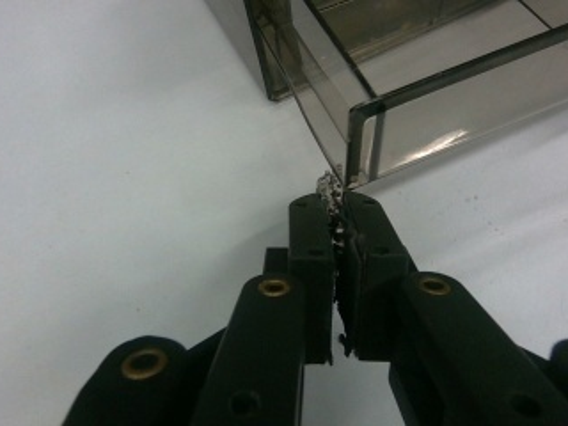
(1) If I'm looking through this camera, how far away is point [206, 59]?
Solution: around 17.9 cm
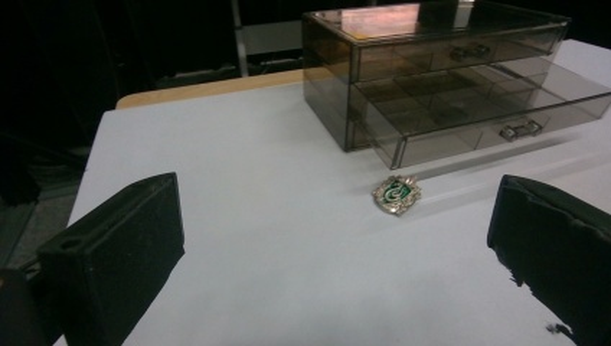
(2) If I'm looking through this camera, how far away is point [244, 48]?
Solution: around 170.6 cm
